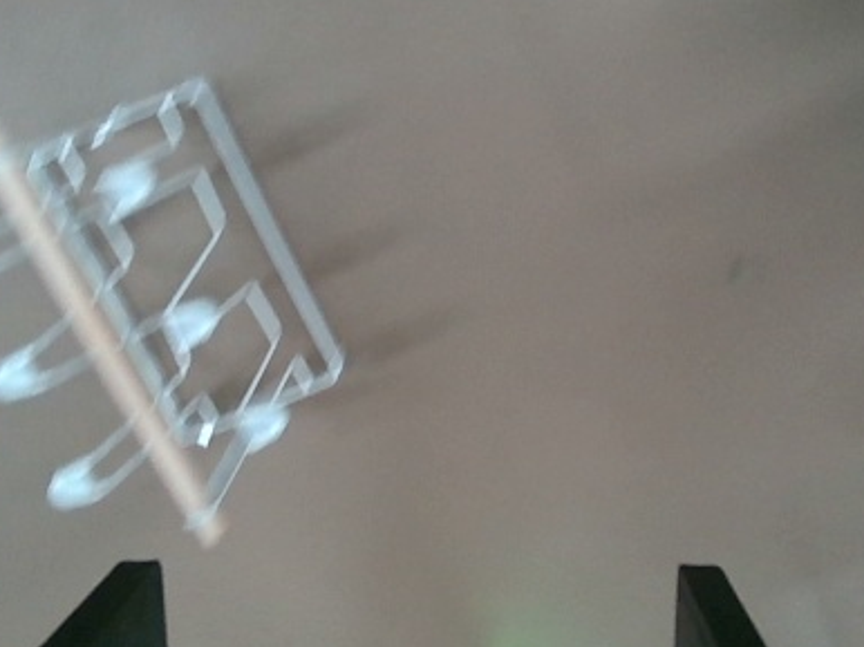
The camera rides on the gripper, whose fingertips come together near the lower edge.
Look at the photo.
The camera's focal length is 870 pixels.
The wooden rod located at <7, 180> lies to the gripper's left.
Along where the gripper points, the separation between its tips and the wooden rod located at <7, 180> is 271 millimeters.
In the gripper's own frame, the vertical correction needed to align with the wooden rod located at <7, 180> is 93 millimeters up.
